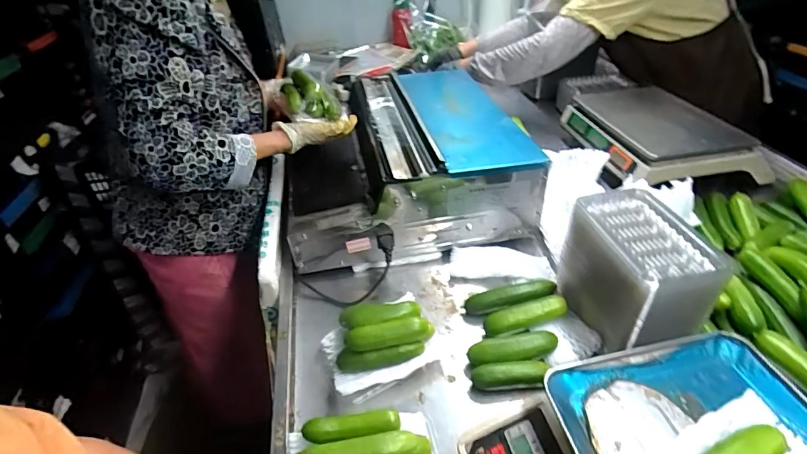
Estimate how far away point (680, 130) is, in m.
0.927
